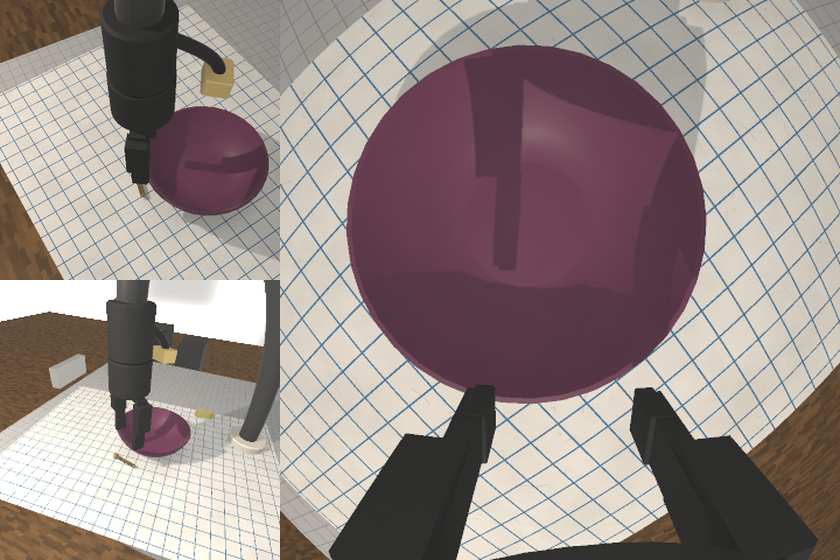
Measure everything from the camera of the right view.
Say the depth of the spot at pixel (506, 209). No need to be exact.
202 mm

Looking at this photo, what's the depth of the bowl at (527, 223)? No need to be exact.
204 mm

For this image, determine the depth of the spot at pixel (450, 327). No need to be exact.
188 mm

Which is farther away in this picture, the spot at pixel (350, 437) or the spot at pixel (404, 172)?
the spot at pixel (350, 437)

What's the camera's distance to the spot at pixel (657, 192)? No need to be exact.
182 mm

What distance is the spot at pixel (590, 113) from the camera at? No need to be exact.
178 mm

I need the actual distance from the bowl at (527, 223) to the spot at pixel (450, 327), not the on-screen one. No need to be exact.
72 mm

